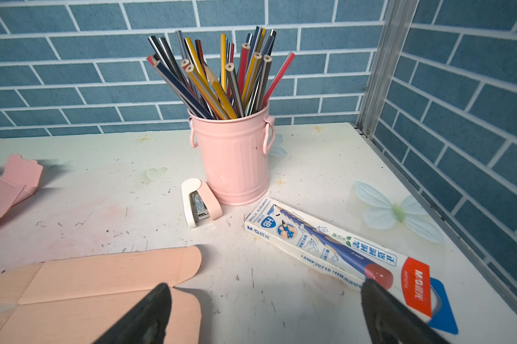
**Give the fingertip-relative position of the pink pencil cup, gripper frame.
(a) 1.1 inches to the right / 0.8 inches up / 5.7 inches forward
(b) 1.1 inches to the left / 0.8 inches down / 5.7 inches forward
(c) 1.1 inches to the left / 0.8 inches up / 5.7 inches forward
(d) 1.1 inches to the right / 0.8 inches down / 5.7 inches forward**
(c) 1.1 inches to the left / 0.8 inches up / 5.7 inches forward

